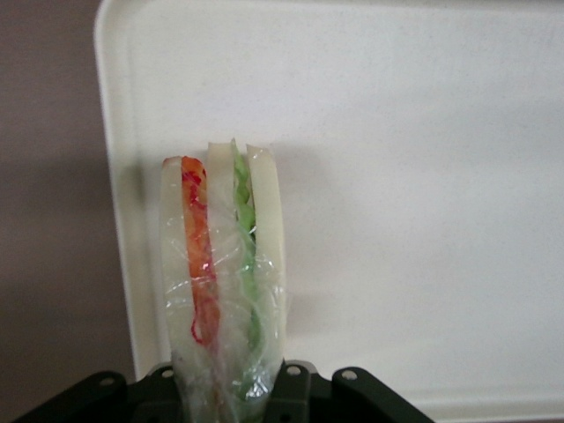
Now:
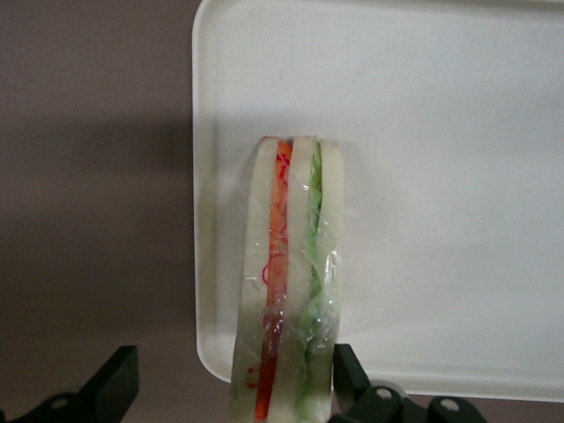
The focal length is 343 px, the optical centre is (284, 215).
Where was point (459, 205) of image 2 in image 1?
[417, 210]
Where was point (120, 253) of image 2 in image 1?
[41, 296]
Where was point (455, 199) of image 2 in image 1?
[411, 204]
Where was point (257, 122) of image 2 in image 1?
[183, 135]
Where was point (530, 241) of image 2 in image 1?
[498, 243]
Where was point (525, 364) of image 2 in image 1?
[511, 379]
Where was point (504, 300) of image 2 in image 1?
[479, 310]
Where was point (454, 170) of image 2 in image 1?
[406, 172]
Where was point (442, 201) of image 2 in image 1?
[398, 207]
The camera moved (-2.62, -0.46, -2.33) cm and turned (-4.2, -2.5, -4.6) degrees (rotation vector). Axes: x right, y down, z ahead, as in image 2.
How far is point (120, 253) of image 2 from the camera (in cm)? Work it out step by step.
In image 1: (41, 296)
Lens distortion: small
Corrected for the turn = (41, 296) rotated by (4.2, 2.5, 4.6) degrees = (61, 250)
Shift in x = 61 − 120 = -59 px
Pixels from centre = 61 − 284 = -223 px
Depth = (focal length × move right − pixels from centre × move ahead) ÷ shift = (343 × (-2.62) − (-223) × (-2.33)) ÷ (-59) = (-898.66 − 519.59) ÷ (-59) = -1418.25 ÷ (-59) = 24.0 cm
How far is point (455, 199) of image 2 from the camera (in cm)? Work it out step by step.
In image 1: (411, 204)
Lens distortion: small
Corrected for the turn = (411, 204) rotated by (4.2, 2.5, 4.6) degrees = (430, 189)
Shift in x = 430 − 455 = -25 px
Pixels from centre = 430 − 284 = 146 px
Depth = (focal length × move right − pixels from centre × move ahead) ÷ shift = (343 × (-2.62) − 146 × (-2.33)) ÷ (-25) = (-898.66 − (-340.18)) ÷ (-25) = -558.48 ÷ (-25) = 22.3 cm
